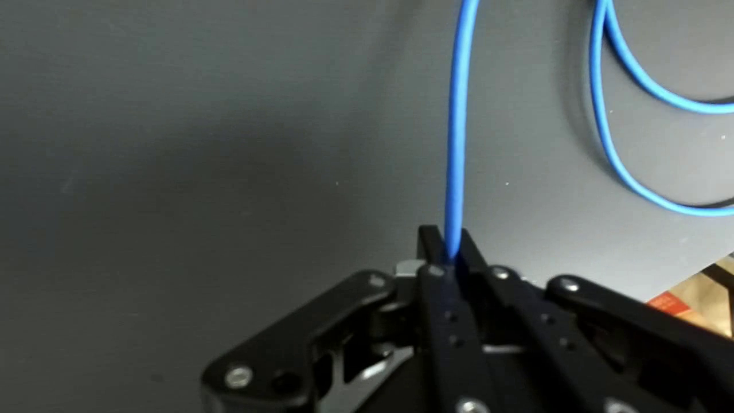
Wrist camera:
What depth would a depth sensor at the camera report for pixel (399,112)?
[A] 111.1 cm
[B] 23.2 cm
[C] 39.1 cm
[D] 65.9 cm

[B] 23.2 cm

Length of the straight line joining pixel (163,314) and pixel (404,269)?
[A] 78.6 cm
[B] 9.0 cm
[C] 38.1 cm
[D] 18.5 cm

[D] 18.5 cm

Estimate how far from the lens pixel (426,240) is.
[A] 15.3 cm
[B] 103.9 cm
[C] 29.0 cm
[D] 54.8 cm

[A] 15.3 cm

